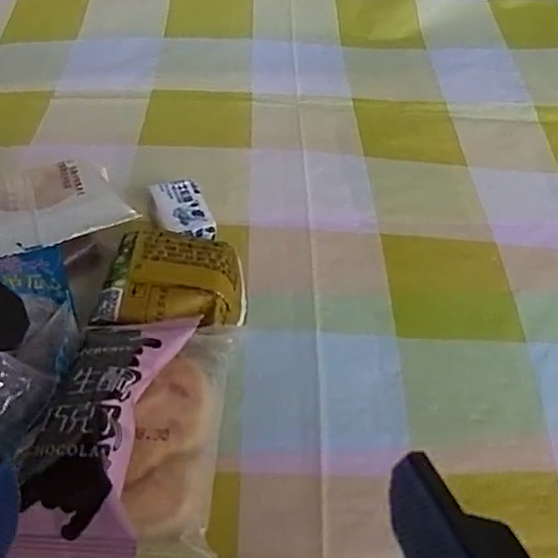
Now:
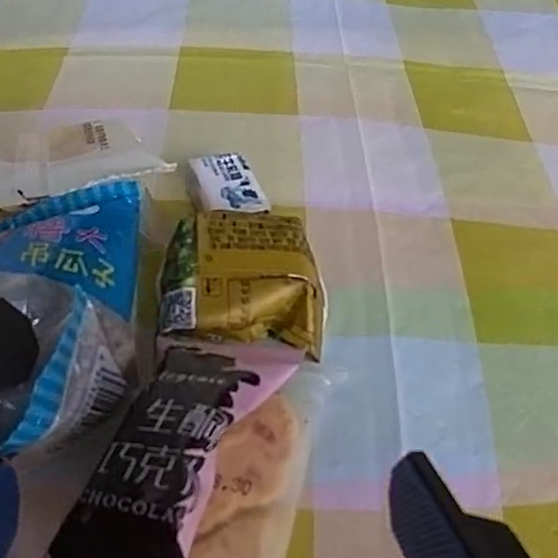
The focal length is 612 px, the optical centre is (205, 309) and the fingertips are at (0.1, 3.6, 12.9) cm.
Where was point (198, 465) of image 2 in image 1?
[116, 413]
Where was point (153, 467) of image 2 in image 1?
[79, 418]
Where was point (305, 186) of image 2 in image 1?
[249, 209]
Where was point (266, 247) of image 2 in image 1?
[189, 263]
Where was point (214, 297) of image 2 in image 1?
[137, 298]
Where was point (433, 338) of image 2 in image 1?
[355, 334]
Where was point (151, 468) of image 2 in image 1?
[78, 419]
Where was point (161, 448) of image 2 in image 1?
[84, 404]
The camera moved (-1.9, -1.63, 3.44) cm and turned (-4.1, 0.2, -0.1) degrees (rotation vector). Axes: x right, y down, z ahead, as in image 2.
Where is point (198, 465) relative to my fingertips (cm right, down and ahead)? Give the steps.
Same point in image 1: (116, 413)
Lens distortion: small
Corrected for the turn = (116, 413) rotated by (4.1, -0.2, 0.1) degrees = (115, 368)
Parallax in y = 368 - 465 = -97 px
Pixels from centre = 368 - 309 = 59 px
Depth = (focal length × move down - pixels from centre × move ahead) / parallax = (612 × (-1.63) - 59 × 3.44) / (-97) = (-997.56 - 202.96) / (-97) = -1200.52 / (-97) = 12.4 cm
Right of the camera = (x - centre x) × depth / focal length = (198 - 205) × 12.4 / 612 = -0.1 cm
Down from the camera = (y - centre y) × depth / focal length = (465 - 309) × 12.4 / 612 = 3.2 cm
Offset = (right, down, depth) - fingertips = (-0.1, 3.2, 12.4) - (0.1, 3.6, 12.9) = (-0.2, -0.4, -0.5) cm
Is that point where the fingertips would close? yes
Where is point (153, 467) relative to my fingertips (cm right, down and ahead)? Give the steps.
Same point in image 1: (79, 418)
Lens distortion: small
Corrected for the turn = (79, 418) rotated by (4.1, -0.2, 0.1) degrees = (78, 373)
Parallax in y = 373 - 467 = -94 px
Pixels from centre = 373 - 309 = 64 px
Depth = (focal length × move down - pixels from centre × move ahead) / parallax = (612 × (-1.63) - 64 × 3.44) / (-94) = (-997.56 - 220.16) / (-94) = -1217.72 / (-94) = 13.0 cm
Right of the camera = (x - centre x) × depth / focal length = (153 - 205) × 13.0 / 612 = -1.1 cm
Down from the camera = (y - centre y) × depth / focal length = (467 - 309) × 13.0 / 612 = 3.4 cm
Offset = (right, down, depth) - fingertips = (-1.1, 3.4, 13.0) - (0.1, 3.6, 12.9) = (-1.2, -0.2, 0.1) cm
Is that point where the fingertips would close? yes
